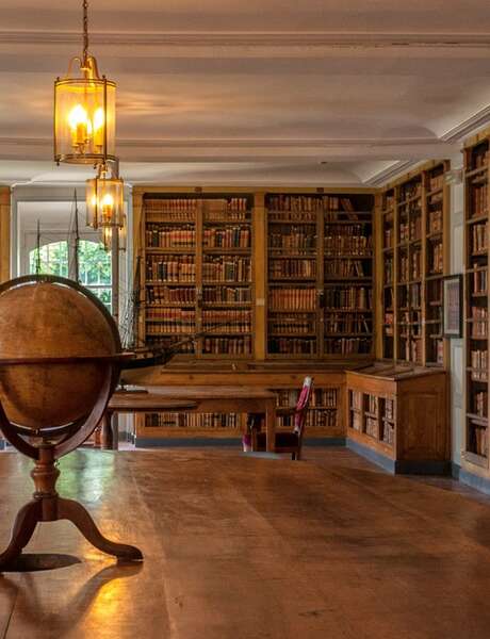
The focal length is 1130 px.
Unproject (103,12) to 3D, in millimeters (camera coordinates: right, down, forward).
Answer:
(-768, -1672, 6125)

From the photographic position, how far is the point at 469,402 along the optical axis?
9.79 m

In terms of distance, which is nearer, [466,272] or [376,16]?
[376,16]

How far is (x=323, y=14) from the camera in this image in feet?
20.2

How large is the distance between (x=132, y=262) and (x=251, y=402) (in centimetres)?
516

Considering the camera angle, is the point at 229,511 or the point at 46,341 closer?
the point at 46,341

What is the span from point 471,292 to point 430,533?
7.83 meters

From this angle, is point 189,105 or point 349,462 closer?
point 189,105

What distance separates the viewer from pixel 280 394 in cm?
1318

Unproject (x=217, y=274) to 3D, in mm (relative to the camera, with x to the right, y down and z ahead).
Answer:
(-327, -544, 13531)

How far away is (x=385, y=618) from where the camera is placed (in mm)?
1395

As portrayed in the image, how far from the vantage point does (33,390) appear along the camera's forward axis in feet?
5.62

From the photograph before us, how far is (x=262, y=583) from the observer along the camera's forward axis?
5.22 ft

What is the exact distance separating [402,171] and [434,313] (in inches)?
71.7

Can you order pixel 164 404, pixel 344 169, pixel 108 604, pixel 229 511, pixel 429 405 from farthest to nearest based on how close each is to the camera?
pixel 344 169 > pixel 429 405 > pixel 164 404 > pixel 229 511 > pixel 108 604

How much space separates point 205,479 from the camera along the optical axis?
2.81 metres

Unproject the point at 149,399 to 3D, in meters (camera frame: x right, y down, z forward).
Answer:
(-0.73, 0.61, 8.57)

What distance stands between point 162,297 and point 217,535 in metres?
11.6

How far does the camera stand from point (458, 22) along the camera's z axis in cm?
631

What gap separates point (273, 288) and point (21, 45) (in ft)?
24.6

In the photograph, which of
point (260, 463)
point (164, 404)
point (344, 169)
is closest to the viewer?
point (260, 463)

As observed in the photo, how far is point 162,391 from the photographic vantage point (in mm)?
9406

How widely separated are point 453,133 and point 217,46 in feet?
11.7
